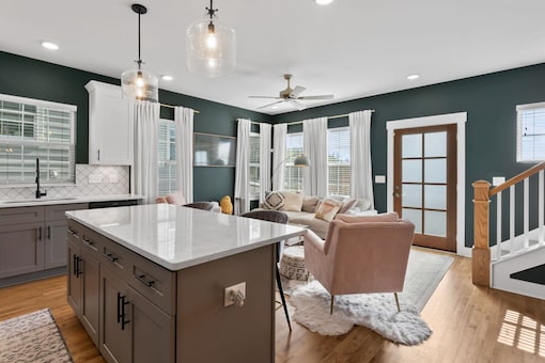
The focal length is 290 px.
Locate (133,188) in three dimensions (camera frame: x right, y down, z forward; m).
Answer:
(-2.29, 0.11, 4.54)

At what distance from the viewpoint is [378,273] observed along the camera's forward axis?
2.54 meters

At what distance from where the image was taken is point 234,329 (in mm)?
1429

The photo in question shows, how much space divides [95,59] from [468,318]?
509 centimetres

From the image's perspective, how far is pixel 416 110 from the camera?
5.18 m

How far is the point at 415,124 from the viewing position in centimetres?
516

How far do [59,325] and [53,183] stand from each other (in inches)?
89.3

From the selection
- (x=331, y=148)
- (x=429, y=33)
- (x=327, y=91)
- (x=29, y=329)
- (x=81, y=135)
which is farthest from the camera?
(x=331, y=148)

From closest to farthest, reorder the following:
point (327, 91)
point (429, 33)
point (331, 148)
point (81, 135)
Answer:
point (429, 33), point (81, 135), point (327, 91), point (331, 148)

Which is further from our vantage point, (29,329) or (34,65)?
(34,65)

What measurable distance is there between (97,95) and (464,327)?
499 cm

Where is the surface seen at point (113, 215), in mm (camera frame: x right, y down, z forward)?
(-1294, 271, 2252)

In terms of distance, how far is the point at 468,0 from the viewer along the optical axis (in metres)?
2.54

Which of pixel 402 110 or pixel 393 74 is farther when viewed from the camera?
pixel 402 110

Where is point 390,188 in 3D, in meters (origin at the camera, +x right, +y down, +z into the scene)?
(2.17, 0.12, 5.49)

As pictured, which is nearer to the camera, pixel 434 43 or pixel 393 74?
pixel 434 43

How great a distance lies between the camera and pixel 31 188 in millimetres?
3640

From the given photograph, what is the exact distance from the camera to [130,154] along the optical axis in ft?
14.4

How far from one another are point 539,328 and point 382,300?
119 centimetres

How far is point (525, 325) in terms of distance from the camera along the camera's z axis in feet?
8.53

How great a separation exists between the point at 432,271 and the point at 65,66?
18.9 ft

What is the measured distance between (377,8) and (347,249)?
2168 millimetres

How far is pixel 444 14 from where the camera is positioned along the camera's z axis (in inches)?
108
